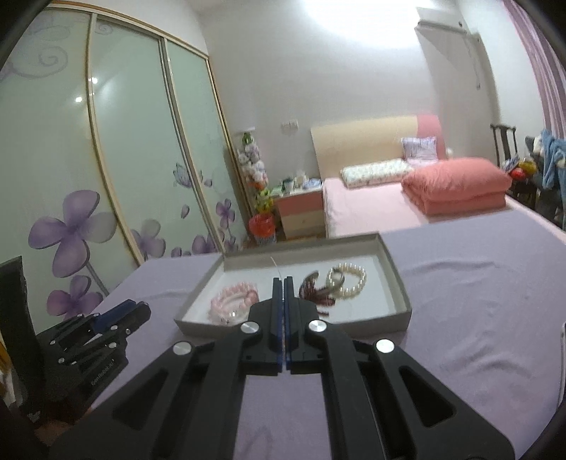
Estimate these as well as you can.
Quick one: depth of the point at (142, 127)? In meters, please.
about 1.01 m
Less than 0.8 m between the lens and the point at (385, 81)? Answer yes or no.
no
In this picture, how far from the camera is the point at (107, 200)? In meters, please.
about 0.75 m
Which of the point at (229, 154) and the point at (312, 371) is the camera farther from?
the point at (229, 154)
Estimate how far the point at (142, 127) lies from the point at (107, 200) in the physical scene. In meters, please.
about 0.56 m
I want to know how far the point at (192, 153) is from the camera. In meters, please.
about 1.52 m
